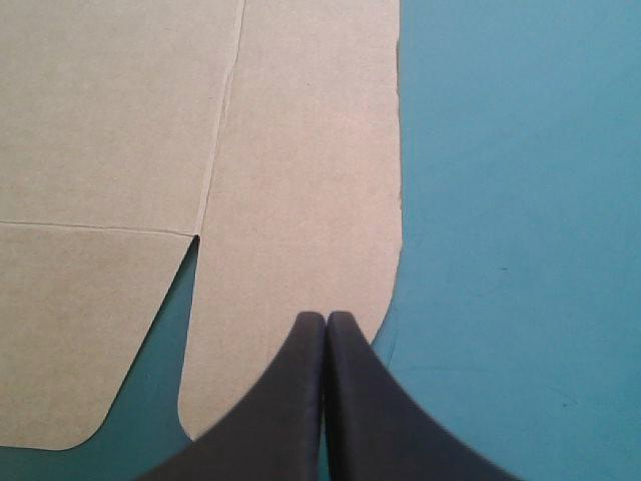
Q1. Give the depth of the spot at (335, 376) relative to the camera.
A1. approximately 9.3 cm

Q2. Calculate the distance from the spot at (545, 111) to the spot at (263, 334).
A2. approximately 19.2 cm

Q3. What is the distance between the camera and the spot at (362, 285)?
A3. approximately 22.9 cm

Q4. From where this photo was taken, how far away is the box at (301, 150)?
A4. approximately 25.8 cm

Q5. From where the camera sits, does the spot at (55, 353) lie nearer than the spot at (349, 23)?
A5. yes

Q6. Find the distance between the spot at (545, 111) and the camera.
A6. approximately 27.3 cm

Q7. What's the camera's distance to the spot at (263, 334)?
A7. approximately 21.7 cm

